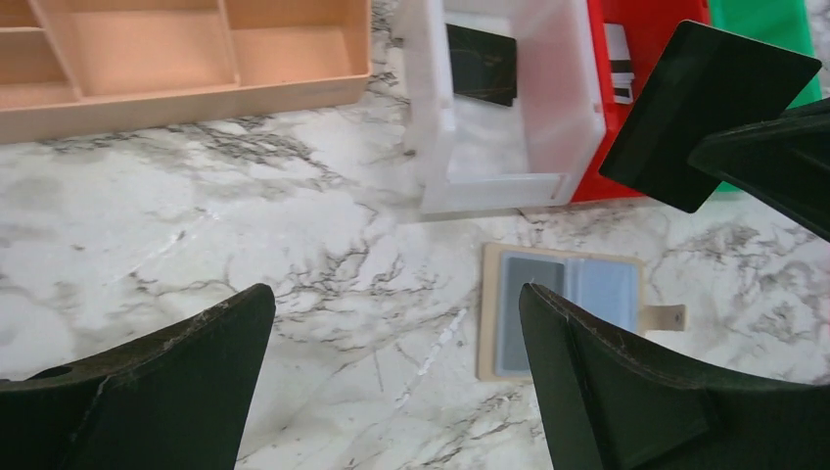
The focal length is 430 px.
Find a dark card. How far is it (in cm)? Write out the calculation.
Position in the image: (483, 51)
Edge pixels: (482, 31), (482, 99)
Span in the image = 99 − 31 = 68 px
Real span ≈ 5.8 cm
Depth = focal length × real span ÷ span in the image = 430 × 5.8 ÷ 68 = 36.7 cm
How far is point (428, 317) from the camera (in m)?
0.313
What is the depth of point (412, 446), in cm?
29.9
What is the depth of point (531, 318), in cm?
13.6
